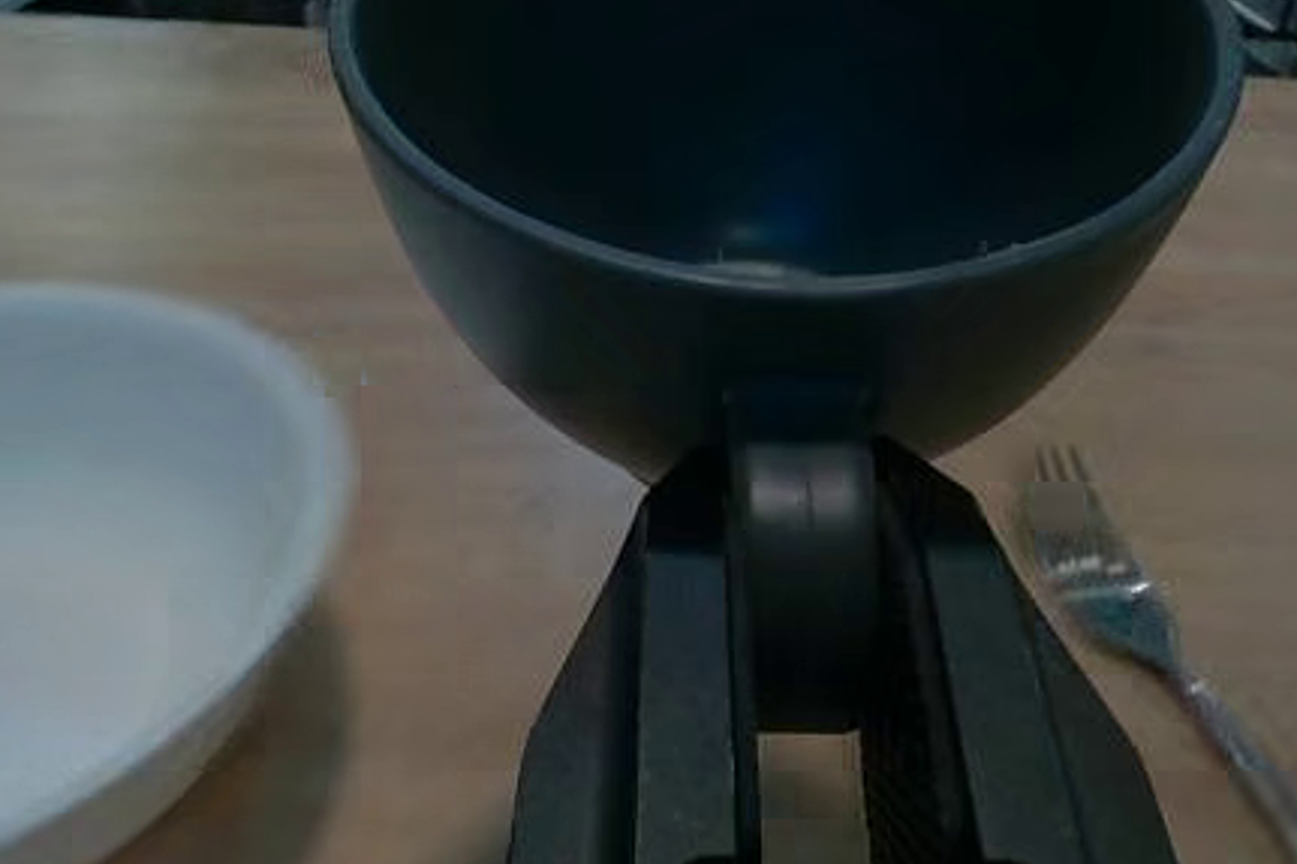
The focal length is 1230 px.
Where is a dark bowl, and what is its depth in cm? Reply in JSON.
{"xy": [807, 103], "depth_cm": 16.9}
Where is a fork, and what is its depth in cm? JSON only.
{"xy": [1102, 585], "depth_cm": 26.3}
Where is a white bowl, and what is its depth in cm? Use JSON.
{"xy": [103, 546], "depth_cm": 24.1}
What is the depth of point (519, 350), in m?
0.11
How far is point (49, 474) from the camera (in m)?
0.25
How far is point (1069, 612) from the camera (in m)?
0.26
